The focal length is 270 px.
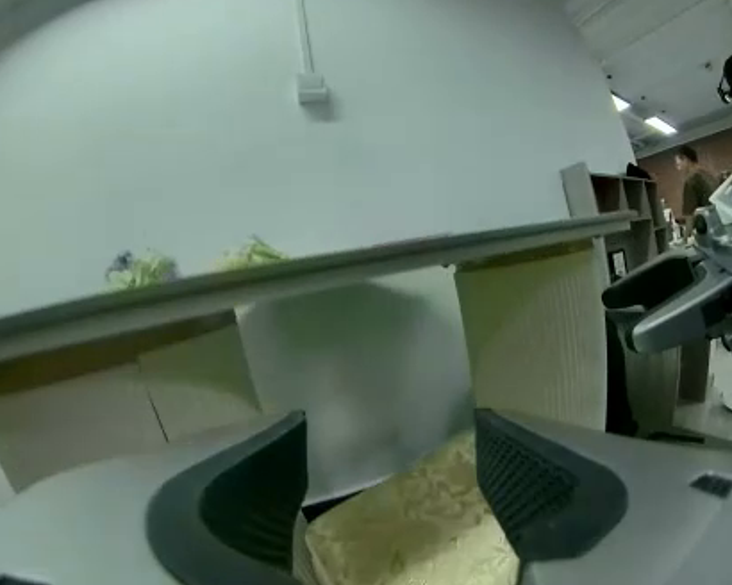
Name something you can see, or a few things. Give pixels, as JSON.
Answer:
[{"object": "cushion", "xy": [409, 582]}]

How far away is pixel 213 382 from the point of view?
10.10 inches

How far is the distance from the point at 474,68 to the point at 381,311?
1.175 metres

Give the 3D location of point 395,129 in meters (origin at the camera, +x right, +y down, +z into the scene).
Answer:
(0.092, -0.555, 0.821)

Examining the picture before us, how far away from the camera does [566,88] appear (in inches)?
44.89

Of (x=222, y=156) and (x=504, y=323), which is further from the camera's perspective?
(x=222, y=156)

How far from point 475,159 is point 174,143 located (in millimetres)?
1014

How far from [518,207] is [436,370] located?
0.706 meters

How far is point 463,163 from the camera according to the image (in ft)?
2.885

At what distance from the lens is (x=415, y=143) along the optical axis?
2.740ft

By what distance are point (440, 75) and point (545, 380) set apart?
1.161m

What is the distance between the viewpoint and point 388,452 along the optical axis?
74.6 centimetres

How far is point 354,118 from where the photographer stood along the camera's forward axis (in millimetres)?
789

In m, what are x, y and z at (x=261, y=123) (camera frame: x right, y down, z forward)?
(-0.326, -0.507, 0.716)

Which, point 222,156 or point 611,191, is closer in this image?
point 222,156

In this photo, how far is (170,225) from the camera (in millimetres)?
643

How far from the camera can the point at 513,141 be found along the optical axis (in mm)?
958

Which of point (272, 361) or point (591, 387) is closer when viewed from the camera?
point (591, 387)
